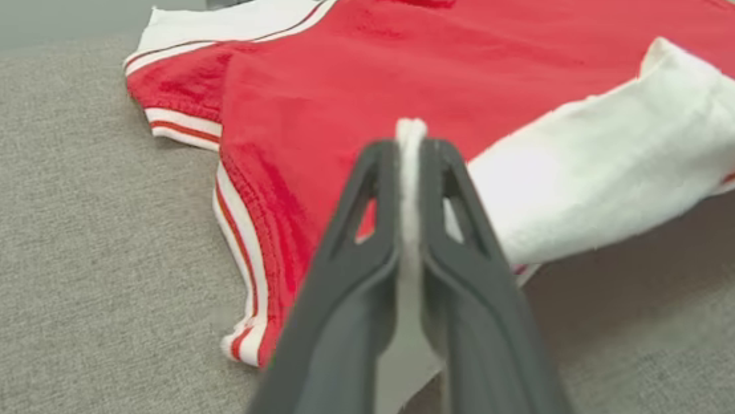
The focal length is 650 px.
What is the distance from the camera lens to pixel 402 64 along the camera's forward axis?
1.214ft

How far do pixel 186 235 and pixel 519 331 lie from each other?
0.23 meters

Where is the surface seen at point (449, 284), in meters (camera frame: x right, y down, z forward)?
(0.010, 0.009, 0.080)

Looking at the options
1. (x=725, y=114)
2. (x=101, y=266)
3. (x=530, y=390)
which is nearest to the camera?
(x=530, y=390)

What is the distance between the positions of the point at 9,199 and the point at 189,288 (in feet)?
0.33

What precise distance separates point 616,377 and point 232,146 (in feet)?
0.59

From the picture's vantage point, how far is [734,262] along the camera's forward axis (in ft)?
0.96

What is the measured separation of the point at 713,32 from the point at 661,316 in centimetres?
23.3

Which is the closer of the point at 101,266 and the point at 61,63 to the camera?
the point at 101,266

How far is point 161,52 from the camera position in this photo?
14.15 inches

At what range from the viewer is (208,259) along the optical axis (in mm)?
275

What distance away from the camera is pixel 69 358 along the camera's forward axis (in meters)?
0.24

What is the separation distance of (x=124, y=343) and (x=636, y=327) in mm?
198

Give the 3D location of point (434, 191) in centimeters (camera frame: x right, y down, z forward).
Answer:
(0.9, -0.2, 9.1)

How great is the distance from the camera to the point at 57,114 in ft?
1.13

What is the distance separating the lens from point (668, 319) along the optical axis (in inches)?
10.60

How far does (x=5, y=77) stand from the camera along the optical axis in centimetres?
37.9

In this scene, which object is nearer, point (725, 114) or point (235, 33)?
point (725, 114)

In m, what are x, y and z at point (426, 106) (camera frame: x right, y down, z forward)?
(0.030, -0.051, 0.325)

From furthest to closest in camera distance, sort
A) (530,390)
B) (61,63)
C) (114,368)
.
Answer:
1. (61,63)
2. (114,368)
3. (530,390)

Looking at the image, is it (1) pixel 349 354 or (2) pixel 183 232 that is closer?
(1) pixel 349 354

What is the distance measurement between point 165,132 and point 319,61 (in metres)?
0.10

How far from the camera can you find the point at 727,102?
0.503ft
